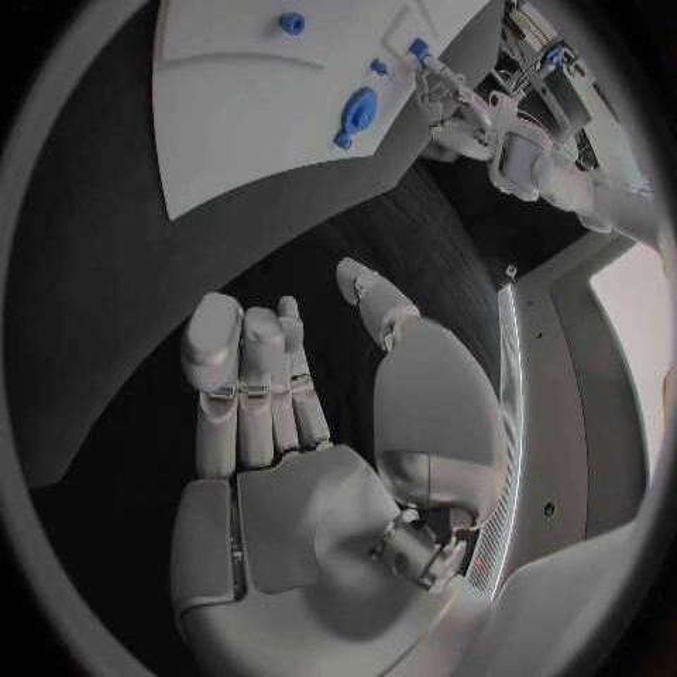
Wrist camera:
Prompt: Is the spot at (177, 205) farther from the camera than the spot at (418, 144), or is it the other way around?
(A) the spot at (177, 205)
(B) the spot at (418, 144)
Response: B

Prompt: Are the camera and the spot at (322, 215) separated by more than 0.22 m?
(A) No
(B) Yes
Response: B

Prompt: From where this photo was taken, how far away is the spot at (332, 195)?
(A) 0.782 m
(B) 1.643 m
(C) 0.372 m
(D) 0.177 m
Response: C

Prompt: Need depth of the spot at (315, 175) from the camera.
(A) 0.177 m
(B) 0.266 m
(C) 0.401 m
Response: B

